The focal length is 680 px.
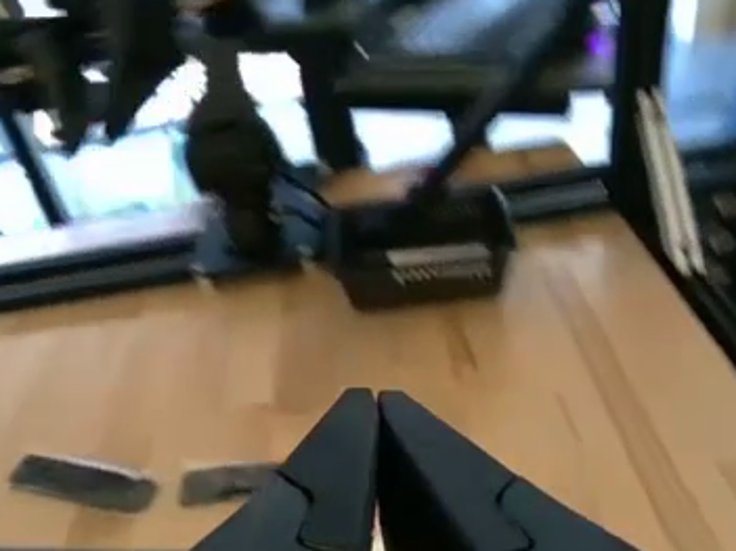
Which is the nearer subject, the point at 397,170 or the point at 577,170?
the point at 577,170

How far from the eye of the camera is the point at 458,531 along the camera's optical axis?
6.4 cm

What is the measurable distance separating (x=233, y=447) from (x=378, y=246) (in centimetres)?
24.5

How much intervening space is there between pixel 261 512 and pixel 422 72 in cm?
83.3

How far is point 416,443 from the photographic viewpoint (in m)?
0.09

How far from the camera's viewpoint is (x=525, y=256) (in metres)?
0.64

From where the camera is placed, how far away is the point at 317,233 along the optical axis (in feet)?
2.22

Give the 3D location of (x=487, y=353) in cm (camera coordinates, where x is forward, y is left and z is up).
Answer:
(53.6, -9.1, -6.1)

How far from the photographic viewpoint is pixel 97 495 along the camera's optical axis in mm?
463

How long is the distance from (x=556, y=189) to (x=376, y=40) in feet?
1.24

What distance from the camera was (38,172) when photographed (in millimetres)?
2199

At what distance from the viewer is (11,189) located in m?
3.09

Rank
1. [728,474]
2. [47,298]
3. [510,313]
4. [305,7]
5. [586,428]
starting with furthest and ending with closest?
1. [305,7]
2. [47,298]
3. [510,313]
4. [586,428]
5. [728,474]

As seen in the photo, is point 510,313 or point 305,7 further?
point 305,7

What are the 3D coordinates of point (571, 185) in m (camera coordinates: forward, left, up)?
(0.691, -0.198, 0.088)

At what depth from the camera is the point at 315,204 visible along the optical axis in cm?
71.4

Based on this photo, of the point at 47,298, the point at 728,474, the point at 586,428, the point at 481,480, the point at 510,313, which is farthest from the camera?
the point at 47,298

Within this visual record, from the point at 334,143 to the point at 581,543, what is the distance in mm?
915

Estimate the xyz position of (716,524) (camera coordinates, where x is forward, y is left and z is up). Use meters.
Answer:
(0.395, -0.196, -0.142)

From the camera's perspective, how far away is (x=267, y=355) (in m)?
0.57

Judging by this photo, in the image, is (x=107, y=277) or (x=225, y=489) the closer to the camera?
(x=225, y=489)

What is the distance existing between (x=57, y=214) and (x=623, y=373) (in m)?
2.20

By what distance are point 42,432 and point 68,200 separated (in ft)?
6.56
